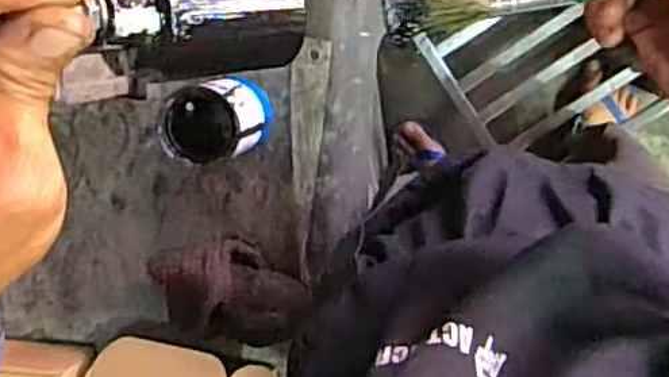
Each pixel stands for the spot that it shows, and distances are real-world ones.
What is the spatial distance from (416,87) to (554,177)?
0.892 metres

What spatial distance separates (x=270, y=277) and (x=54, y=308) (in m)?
0.295

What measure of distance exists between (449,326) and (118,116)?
68.4cm

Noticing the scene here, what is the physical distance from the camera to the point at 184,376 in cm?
102.7

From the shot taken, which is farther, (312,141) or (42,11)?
(312,141)

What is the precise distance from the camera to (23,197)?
0.861ft

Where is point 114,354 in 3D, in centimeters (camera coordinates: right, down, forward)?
(-25.6, 19.9, 98.7)

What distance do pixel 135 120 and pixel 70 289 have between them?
23.6 cm

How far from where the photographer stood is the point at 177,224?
3.100ft

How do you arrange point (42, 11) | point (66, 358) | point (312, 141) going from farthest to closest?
point (66, 358) > point (312, 141) > point (42, 11)

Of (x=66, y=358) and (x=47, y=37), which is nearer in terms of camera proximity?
(x=47, y=37)

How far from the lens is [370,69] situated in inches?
36.29

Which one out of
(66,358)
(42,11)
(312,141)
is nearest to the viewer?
(42,11)

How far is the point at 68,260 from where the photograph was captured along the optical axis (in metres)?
1.006

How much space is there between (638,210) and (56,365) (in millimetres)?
728

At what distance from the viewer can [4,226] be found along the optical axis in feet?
0.862

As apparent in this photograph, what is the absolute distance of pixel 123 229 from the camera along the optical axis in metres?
0.971

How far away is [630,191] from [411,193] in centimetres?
17.7

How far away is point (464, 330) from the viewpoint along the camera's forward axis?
0.336 m

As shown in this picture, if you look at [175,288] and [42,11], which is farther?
[175,288]

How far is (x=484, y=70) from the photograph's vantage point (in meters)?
1.182

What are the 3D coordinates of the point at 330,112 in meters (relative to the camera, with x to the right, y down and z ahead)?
(0.000, -0.086, 0.872)

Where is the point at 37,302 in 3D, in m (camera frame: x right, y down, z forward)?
(-0.355, 0.139, 1.024)
